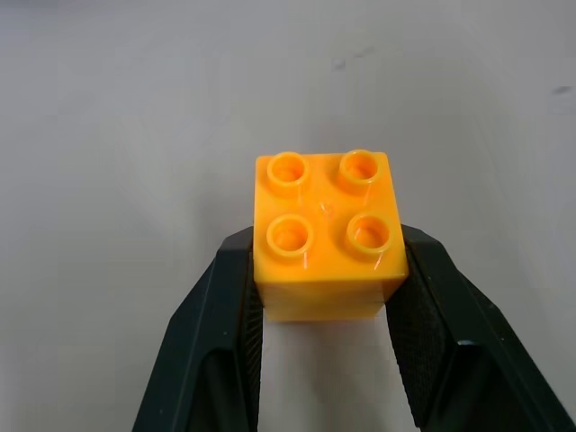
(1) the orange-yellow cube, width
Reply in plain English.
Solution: It measures about 3.2 cm.
